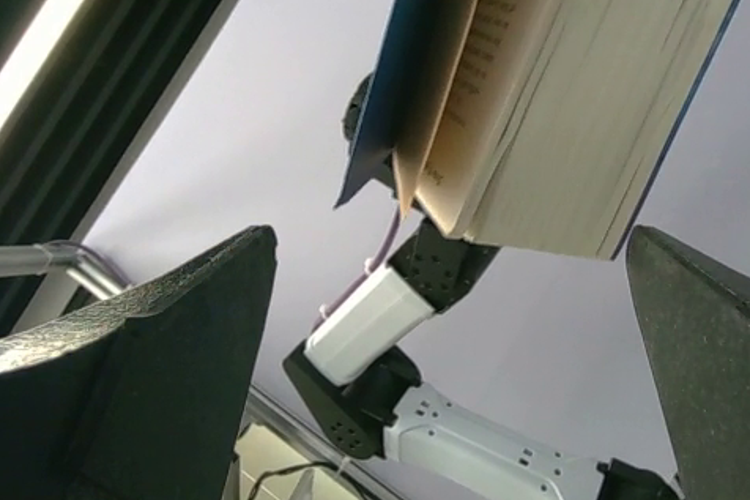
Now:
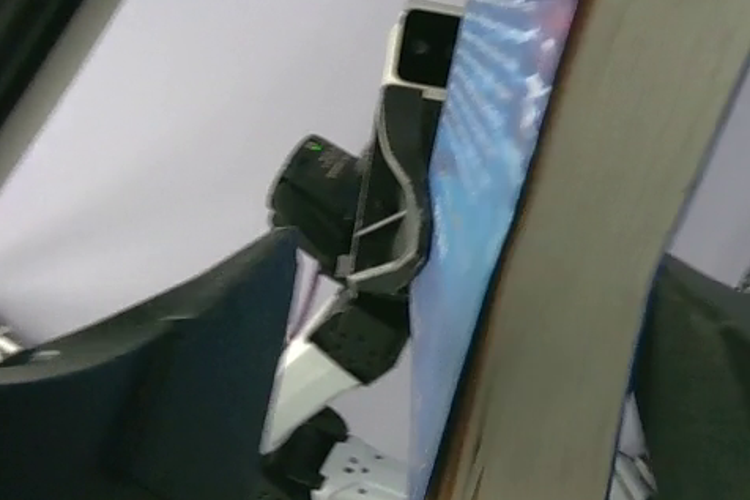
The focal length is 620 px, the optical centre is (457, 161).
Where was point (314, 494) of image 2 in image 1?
[386, 430]
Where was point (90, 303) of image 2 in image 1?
hidden
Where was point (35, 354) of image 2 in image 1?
on the gripper
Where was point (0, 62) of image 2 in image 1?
[139, 71]
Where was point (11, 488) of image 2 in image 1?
on the gripper
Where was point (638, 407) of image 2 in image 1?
on the gripper
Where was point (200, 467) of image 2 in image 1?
on the gripper
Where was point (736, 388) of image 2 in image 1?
on the gripper
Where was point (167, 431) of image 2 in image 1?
on the gripper
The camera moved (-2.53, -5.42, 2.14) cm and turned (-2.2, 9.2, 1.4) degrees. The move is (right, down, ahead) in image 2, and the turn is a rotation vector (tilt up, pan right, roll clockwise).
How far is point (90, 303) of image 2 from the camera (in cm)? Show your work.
Same point in image 1: hidden, so can't triangulate
Estimated depth ≈ 84.0 cm
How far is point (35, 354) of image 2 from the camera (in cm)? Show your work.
Same point in image 1: it moves with the camera, so can't triangulate
Estimated depth ≈ 7.8 cm
